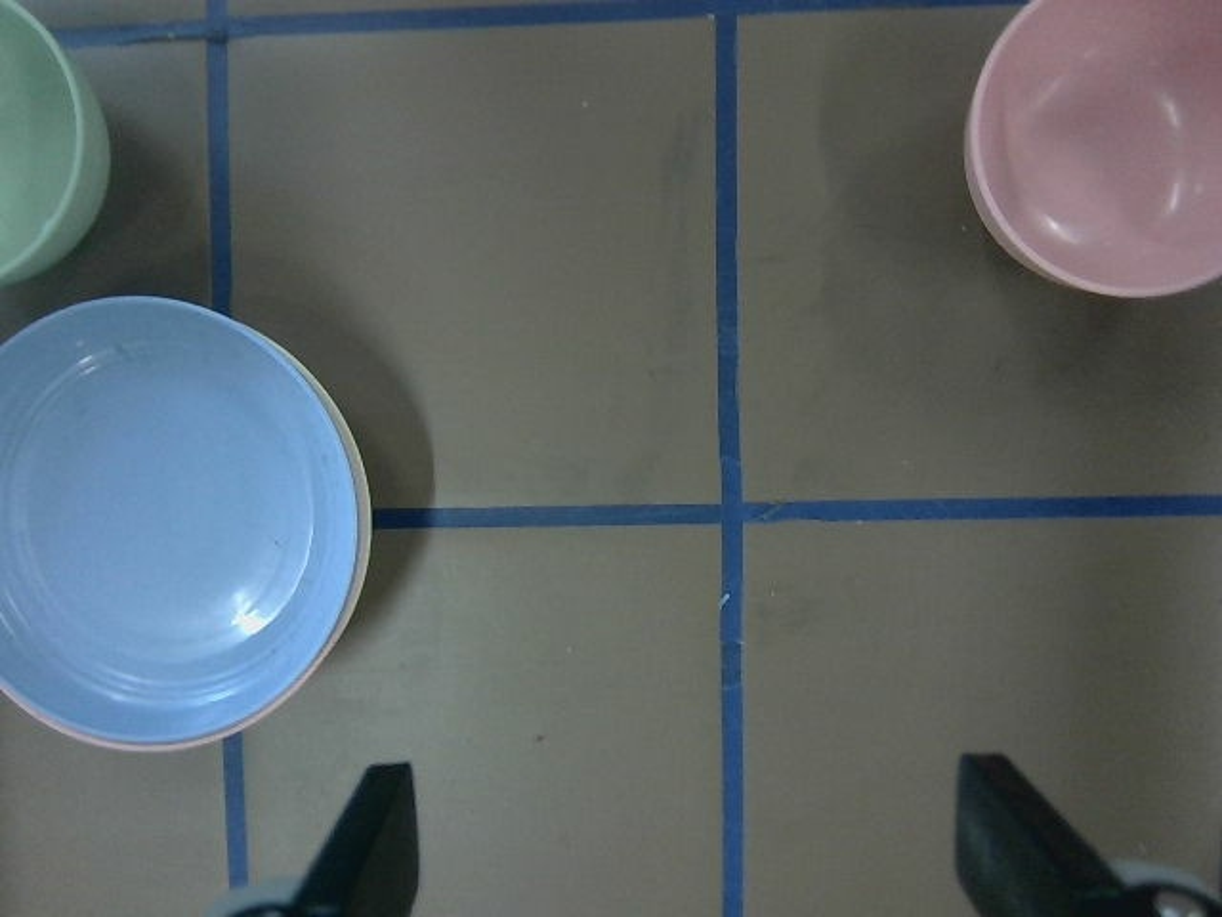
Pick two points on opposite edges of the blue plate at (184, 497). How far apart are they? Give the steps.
True size ≈ 20.0 cm
Edge pixels: (184, 304), (184, 744)
Size in pixels = 744 - 304 = 440 px
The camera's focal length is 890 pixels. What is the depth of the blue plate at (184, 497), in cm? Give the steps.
Depth = focal length * true size / size in pixels = 890 * 20.0 / 440 = 40.5 cm
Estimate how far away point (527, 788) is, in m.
0.435
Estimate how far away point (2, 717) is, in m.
0.446
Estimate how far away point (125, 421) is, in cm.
43.0
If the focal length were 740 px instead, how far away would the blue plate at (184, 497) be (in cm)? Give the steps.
Depth = focal length * true size / size in pixels = 740 * 20.0 / 440 = 33.6 cm
